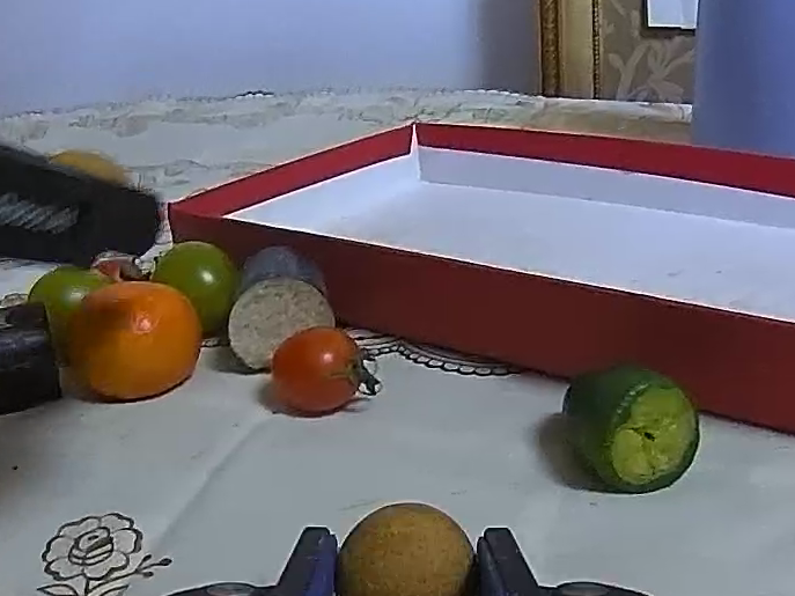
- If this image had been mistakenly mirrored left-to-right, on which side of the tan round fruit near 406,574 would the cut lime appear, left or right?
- left
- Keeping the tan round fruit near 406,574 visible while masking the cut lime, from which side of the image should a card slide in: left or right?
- right
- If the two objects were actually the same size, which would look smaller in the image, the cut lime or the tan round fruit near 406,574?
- the cut lime
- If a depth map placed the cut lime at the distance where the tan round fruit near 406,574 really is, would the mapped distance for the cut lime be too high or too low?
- too low
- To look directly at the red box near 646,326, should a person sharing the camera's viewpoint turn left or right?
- right
